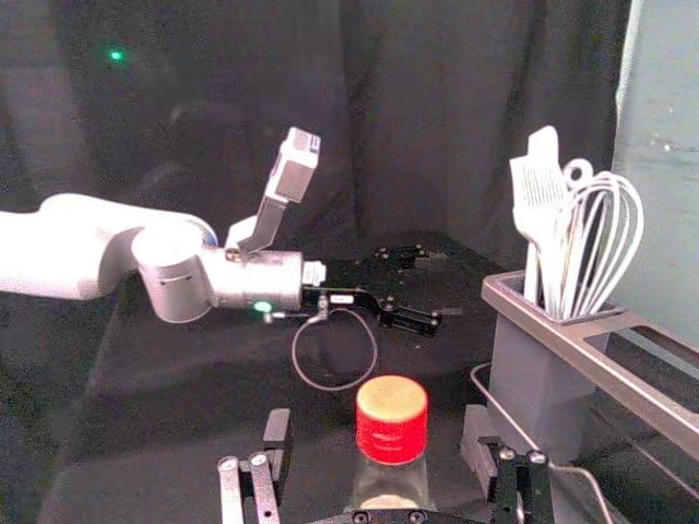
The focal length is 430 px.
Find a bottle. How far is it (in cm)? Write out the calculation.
Pixel: (392, 427)
Edge pixels: (357, 442), (425, 442)
Size in pixels = 425 - 357 = 68 px
True size ≈ 2.8 cm
Depth = focal length · true size / size in pixels = 430 · 2.8 / 68 = 17.7 cm
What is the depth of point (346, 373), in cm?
46.2
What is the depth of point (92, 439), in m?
0.384
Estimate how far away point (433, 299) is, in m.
0.401
